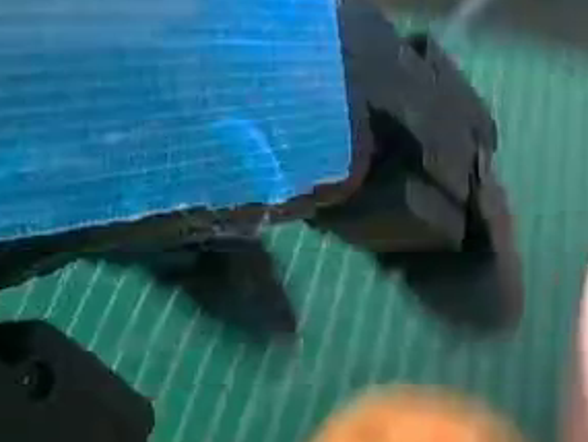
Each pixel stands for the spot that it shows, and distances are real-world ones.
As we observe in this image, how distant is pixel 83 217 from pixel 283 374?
0.220 metres

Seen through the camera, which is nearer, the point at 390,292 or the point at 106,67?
the point at 106,67

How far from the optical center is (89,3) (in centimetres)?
6.4

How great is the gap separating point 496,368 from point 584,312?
102mm

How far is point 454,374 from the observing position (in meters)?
0.282

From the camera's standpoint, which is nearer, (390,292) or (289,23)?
(289,23)

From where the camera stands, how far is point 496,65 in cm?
39.9

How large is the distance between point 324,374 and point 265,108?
213mm

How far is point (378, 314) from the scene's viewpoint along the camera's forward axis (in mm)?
297

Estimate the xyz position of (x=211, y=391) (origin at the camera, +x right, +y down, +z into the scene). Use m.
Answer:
(-0.028, 0.058, 0.272)

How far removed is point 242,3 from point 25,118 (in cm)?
2.3

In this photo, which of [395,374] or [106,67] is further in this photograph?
[395,374]

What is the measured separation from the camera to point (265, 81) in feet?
0.249

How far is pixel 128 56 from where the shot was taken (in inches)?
2.62

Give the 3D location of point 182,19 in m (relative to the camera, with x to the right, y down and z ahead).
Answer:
(-0.009, -0.016, 0.070)

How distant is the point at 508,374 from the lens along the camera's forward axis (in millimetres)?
283

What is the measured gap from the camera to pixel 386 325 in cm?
29.4

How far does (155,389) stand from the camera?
0.271 m

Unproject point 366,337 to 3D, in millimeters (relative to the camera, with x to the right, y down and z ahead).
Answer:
(26, 42, 290)

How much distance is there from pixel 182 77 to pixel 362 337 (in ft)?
0.750

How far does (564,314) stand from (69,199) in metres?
0.271
